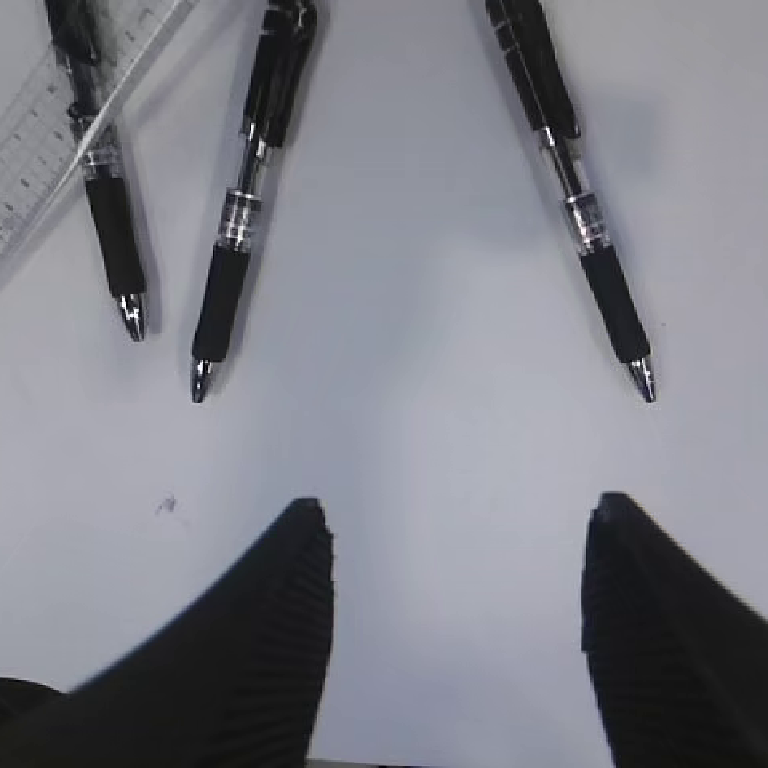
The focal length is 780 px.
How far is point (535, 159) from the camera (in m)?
0.26
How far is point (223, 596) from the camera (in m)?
0.09
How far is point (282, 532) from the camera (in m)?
0.10
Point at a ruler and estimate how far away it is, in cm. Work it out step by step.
Position in the image: (31, 152)
Endpoints: (3, 115), (75, 168)
Apparent size = sqrt((75 - 3)**2 + (168 - 115)**2) = 89 px
Real size ~ 3.0 cm
Depth = focal length * real size / apparent size = 780 * 3.0 / 89 = 26.3 cm
